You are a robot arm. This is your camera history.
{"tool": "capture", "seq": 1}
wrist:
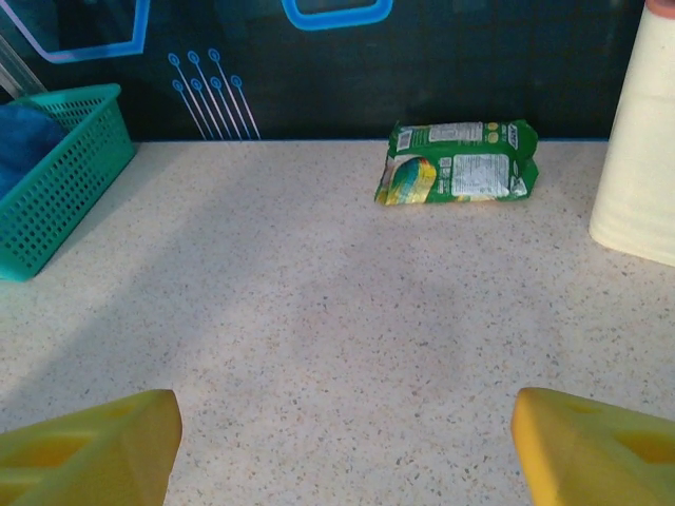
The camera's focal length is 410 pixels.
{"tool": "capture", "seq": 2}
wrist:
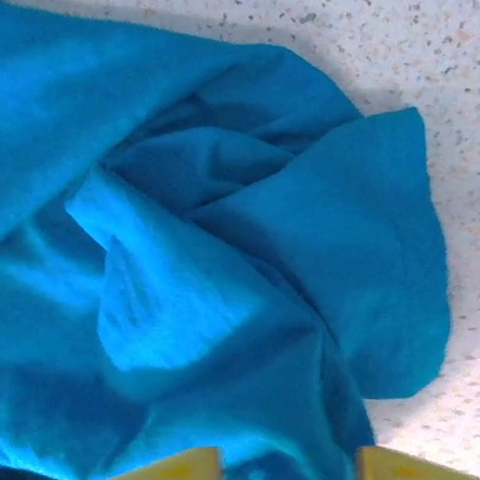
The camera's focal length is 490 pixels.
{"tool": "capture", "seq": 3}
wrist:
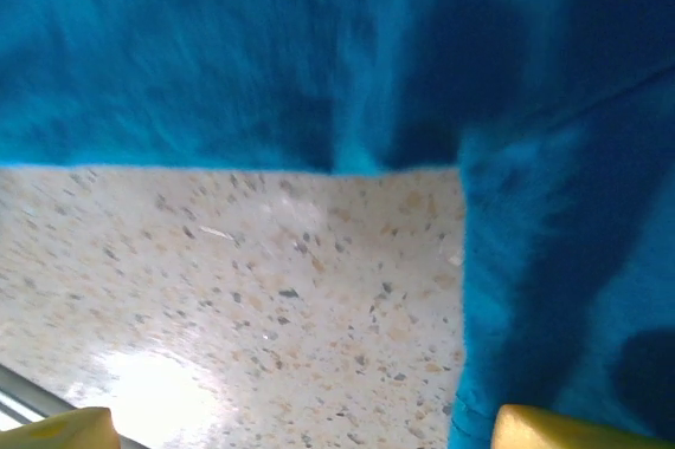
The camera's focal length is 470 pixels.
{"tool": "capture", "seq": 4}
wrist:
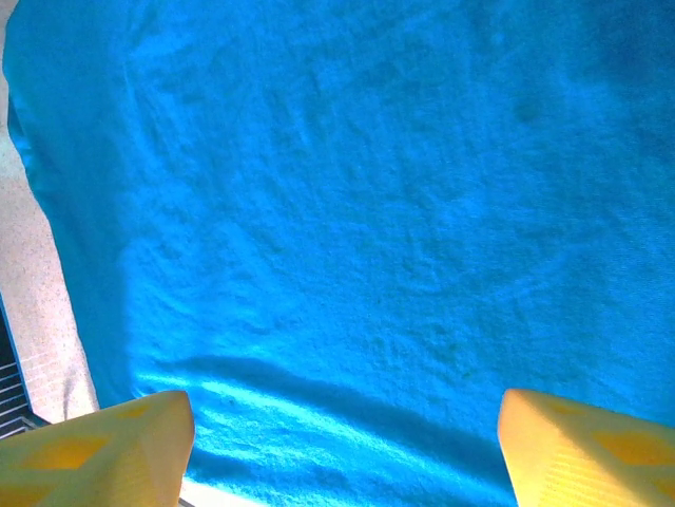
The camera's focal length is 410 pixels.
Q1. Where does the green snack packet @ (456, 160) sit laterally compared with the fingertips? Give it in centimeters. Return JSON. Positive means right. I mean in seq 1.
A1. {"right_cm": 12.6}

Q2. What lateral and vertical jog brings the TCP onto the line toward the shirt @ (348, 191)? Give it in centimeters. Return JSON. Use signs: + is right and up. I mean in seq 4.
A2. {"right_cm": 0.3, "up_cm": 1.0}

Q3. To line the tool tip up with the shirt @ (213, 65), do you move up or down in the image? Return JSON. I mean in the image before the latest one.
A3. {"answer": "up"}

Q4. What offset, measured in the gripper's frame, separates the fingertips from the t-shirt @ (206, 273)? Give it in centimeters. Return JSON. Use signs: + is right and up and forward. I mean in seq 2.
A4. {"right_cm": -2.6, "up_cm": 0.9, "forward_cm": 7.2}

